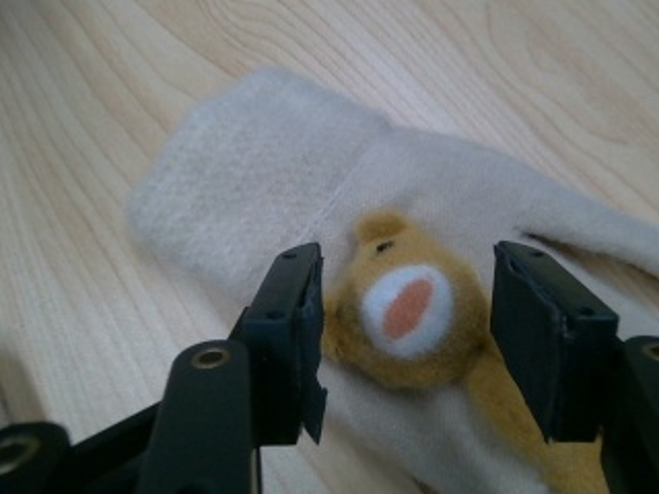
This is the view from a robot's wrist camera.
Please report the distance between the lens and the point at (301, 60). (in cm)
16.7 cm.
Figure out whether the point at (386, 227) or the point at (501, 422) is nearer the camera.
The point at (501, 422).
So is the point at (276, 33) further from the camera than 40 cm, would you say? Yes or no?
No.
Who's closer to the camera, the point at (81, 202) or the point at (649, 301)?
The point at (649, 301).
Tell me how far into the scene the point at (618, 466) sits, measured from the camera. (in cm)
6.2 cm.
